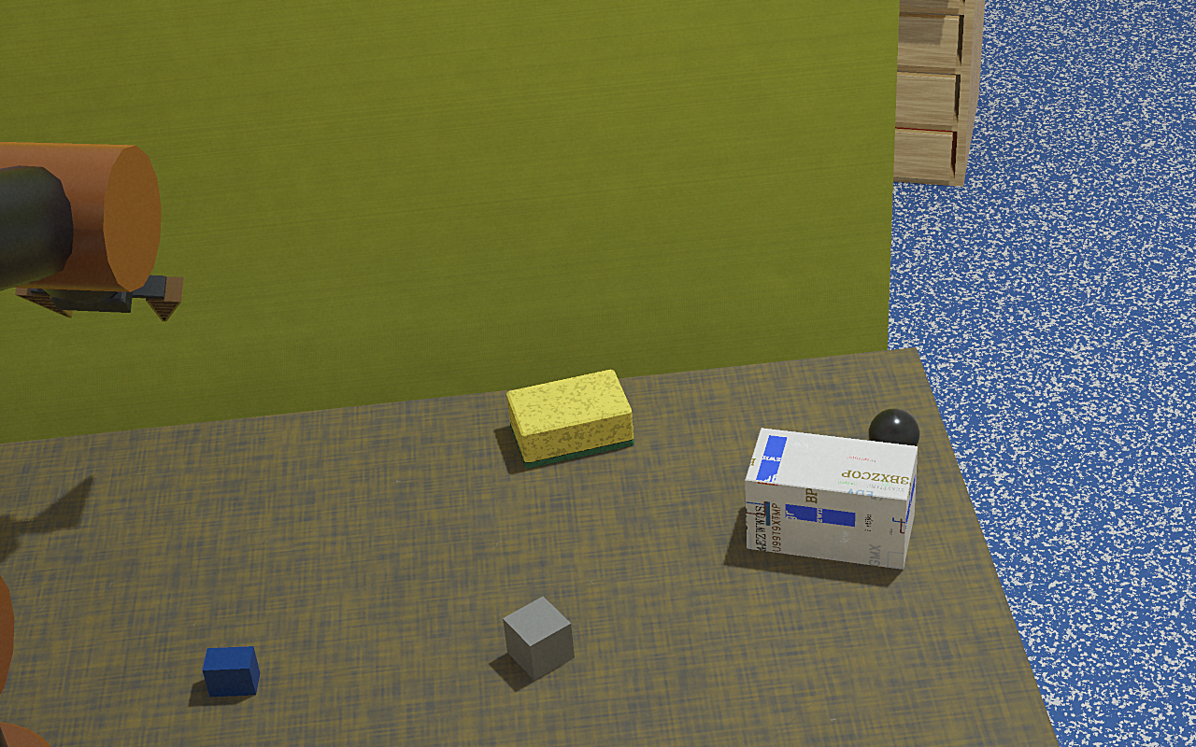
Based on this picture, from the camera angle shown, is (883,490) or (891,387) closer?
(883,490)

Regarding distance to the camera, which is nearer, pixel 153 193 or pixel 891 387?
pixel 153 193

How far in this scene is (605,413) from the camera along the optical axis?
1637 mm

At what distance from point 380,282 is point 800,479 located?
0.530m

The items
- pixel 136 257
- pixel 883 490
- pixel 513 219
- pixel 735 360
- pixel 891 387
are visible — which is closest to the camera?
pixel 136 257

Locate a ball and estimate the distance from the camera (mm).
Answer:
[894,428], 1598 mm

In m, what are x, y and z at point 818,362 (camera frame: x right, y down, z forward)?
(0.198, -0.010, 1.736)

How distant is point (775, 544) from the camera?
5.055 feet

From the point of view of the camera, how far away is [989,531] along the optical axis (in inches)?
102.66

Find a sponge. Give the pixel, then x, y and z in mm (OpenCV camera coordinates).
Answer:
(570, 418), at (-23, 38, 1634)

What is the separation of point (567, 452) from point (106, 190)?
0.486m

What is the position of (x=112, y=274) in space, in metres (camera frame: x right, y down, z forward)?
(-0.340, -0.069, 1.349)

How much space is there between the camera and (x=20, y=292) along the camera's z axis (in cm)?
152.0

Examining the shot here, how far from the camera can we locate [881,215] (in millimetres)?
1848

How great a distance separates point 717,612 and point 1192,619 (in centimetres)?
117.3

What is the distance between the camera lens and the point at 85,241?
4.374 feet

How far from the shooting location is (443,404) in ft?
5.655

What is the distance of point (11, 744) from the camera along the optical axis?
139.2 cm

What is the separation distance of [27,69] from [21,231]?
0.456 metres
